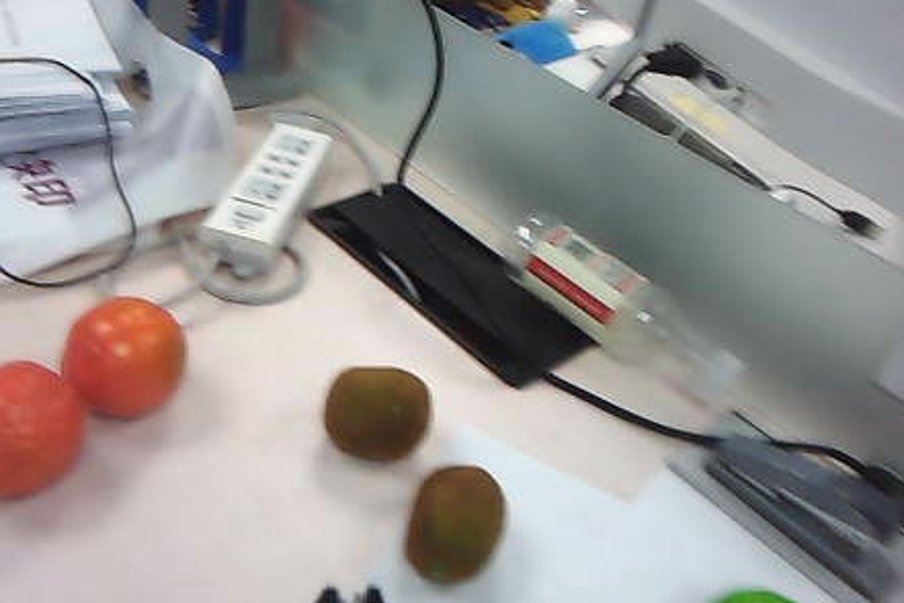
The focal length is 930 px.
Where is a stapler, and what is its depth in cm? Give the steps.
Position in the image: (827, 509)
Endpoints: (789, 538), (839, 470)
Size in pixels = √((839 - 789)² + (538 - 470)²) = 84 px
Real size ≈ 5.6 cm
Depth = focal length × real size / size in pixels = 930 × 5.6 / 84 = 62.0 cm
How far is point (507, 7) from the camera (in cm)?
119.3
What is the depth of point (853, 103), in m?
0.729
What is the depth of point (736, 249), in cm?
68.9
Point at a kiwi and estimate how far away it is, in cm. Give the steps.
Position in the image: (458, 513)
Endpoints: (455, 466), (455, 581)
Size in pixels = 581 - 466 = 115 px
Real size ≈ 6.4 cm
Depth = focal length × real size / size in pixels = 930 × 6.4 / 115 = 51.8 cm
